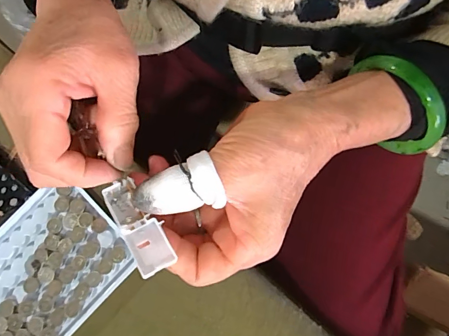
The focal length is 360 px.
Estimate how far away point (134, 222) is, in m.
0.19
